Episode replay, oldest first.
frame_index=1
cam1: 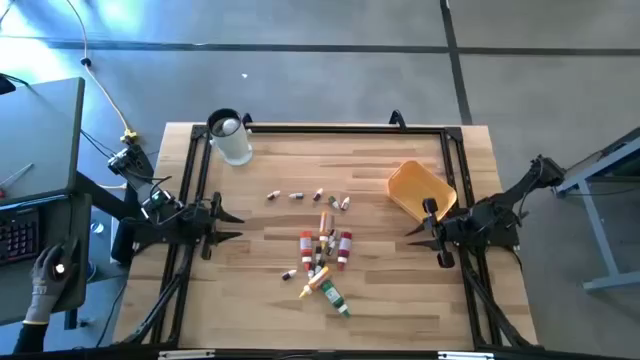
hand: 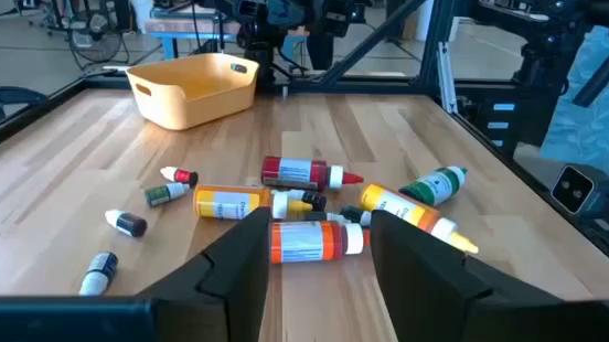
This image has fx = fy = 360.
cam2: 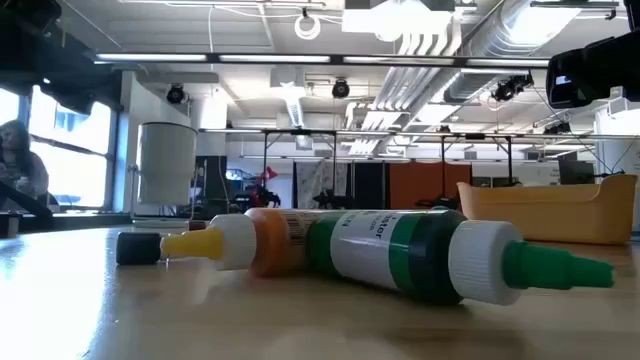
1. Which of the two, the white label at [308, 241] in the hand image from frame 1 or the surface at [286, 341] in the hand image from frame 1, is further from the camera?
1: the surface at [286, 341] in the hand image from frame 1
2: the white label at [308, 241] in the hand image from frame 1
2
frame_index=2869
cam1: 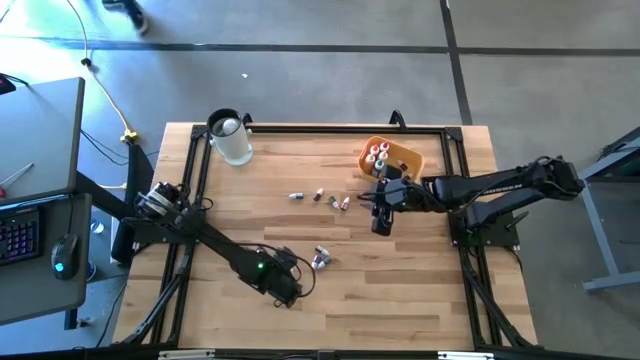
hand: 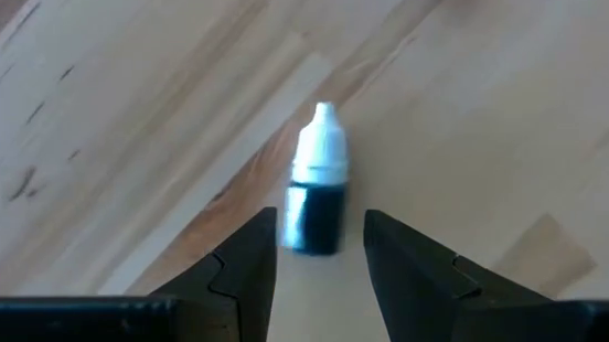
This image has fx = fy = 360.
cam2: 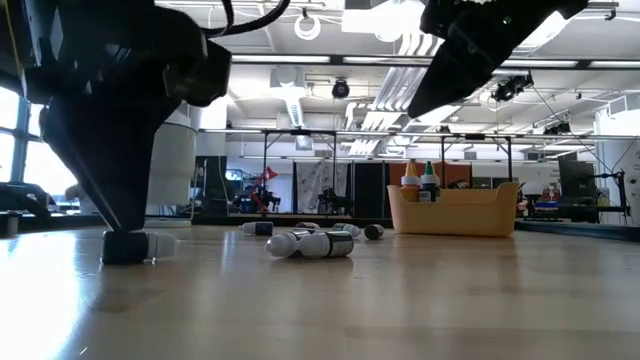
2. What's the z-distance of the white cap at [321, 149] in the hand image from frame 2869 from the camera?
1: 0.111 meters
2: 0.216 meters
1
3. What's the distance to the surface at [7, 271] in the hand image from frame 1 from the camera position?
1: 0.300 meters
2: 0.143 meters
1
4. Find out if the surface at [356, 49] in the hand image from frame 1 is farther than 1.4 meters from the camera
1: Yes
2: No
2
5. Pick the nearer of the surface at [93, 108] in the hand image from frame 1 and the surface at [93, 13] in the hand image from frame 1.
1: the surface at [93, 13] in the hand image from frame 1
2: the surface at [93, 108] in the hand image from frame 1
2
